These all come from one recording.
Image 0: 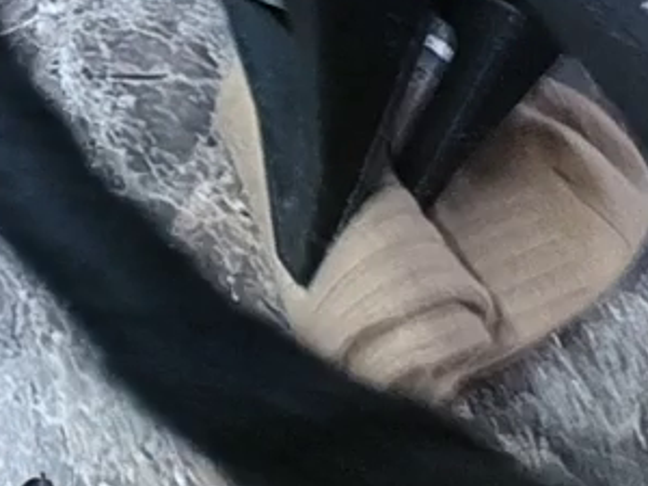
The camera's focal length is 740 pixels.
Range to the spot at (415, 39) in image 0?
Approximately 11.2 centimetres
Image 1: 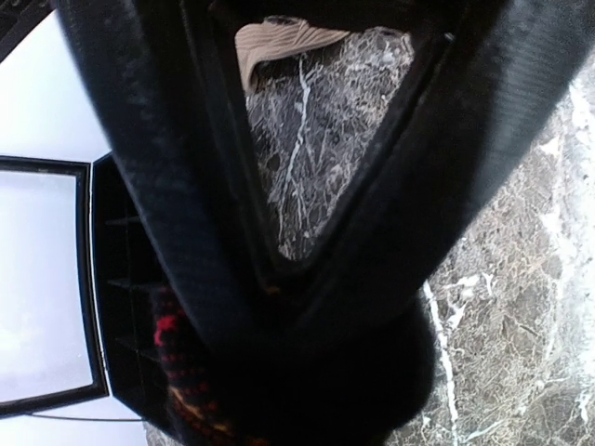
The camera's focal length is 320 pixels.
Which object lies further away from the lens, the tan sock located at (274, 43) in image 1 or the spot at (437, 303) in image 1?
The tan sock located at (274, 43) in image 1
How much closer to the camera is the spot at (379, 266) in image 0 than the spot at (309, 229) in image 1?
14.8 centimetres
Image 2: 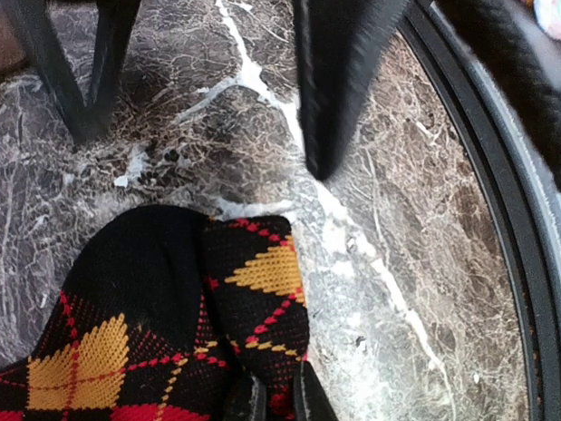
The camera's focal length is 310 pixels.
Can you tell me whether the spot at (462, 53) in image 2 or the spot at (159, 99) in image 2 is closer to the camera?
The spot at (159, 99) in image 2
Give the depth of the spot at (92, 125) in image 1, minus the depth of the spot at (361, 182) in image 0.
32.2 centimetres
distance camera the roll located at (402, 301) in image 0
Approximately 13.3 centimetres
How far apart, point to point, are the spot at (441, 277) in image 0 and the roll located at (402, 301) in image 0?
Approximately 0.9 centimetres
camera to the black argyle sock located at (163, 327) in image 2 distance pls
Approximately 8.9 centimetres
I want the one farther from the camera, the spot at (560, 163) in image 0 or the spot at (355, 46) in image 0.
The spot at (560, 163) in image 0
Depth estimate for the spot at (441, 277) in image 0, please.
Approximately 13.6 centimetres
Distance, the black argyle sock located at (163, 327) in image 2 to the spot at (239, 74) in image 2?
Approximately 11.4 centimetres
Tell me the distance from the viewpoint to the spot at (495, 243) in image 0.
Approximately 16.8 centimetres
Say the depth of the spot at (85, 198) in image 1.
Approximately 40.2 centimetres
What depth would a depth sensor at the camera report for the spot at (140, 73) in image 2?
Approximately 12.8 centimetres
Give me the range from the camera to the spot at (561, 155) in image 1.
Approximately 16.6 centimetres
